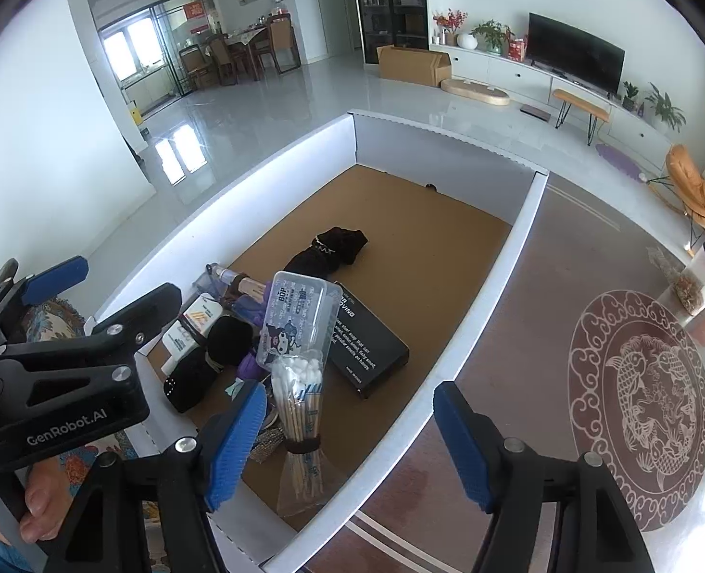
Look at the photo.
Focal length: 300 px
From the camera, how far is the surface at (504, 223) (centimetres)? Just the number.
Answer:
37.2
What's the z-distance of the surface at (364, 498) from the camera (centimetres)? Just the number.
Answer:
13.2
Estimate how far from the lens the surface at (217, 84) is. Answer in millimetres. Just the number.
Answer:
3368
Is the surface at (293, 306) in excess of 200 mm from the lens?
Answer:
Yep
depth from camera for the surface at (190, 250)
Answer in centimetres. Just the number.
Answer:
31.0
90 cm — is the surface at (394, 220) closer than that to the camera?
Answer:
Yep
